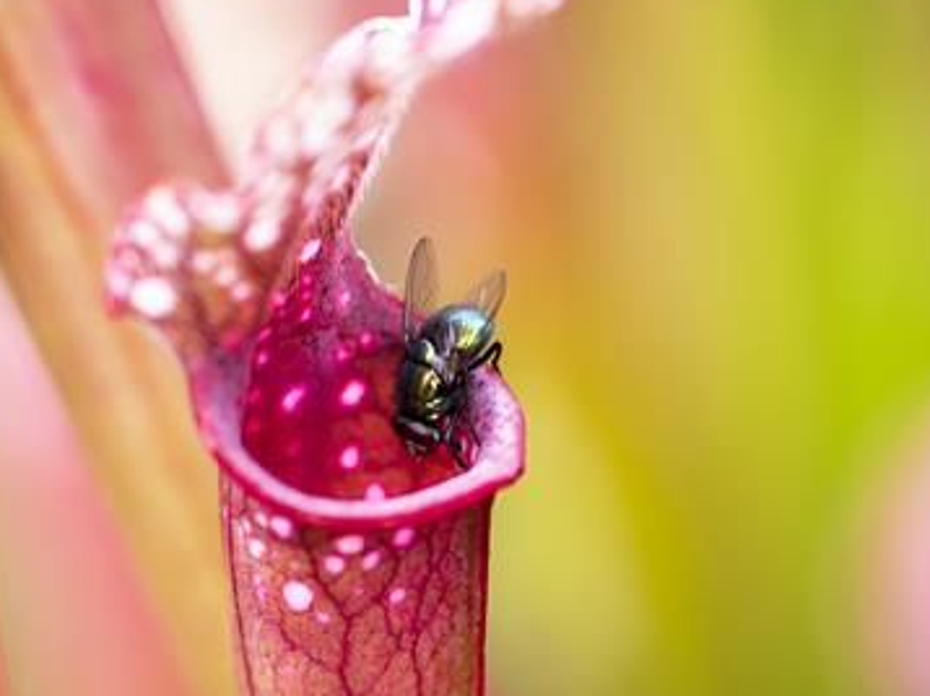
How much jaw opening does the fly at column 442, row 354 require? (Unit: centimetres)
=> 0.5
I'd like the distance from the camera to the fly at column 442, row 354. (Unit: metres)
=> 0.153
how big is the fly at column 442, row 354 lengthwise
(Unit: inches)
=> 0.4
